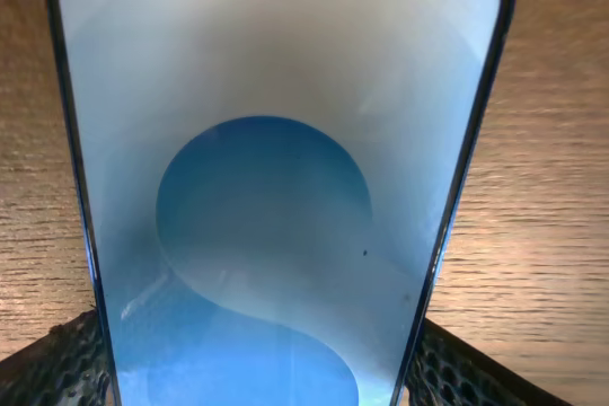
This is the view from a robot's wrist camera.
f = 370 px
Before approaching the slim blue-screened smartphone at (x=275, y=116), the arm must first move 0.00 meters right and 0.06 meters up.
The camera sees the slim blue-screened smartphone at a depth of 0.07 meters.
